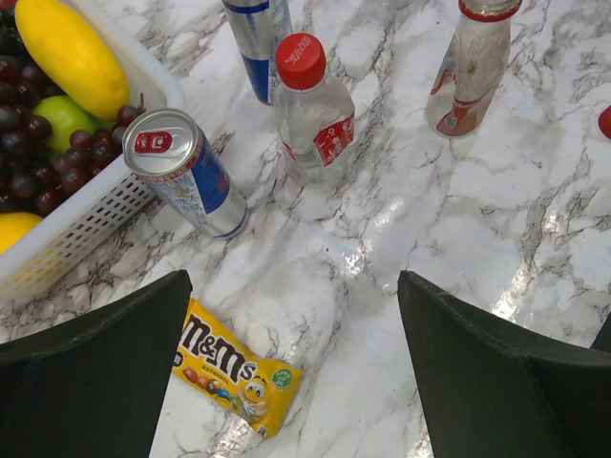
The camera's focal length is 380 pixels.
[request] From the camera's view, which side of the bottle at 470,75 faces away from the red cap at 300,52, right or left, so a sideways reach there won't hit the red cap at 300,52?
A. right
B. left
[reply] A
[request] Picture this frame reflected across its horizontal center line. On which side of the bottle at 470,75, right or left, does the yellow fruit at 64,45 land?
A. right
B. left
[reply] B
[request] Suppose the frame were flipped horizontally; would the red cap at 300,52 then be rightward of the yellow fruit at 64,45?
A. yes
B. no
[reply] B
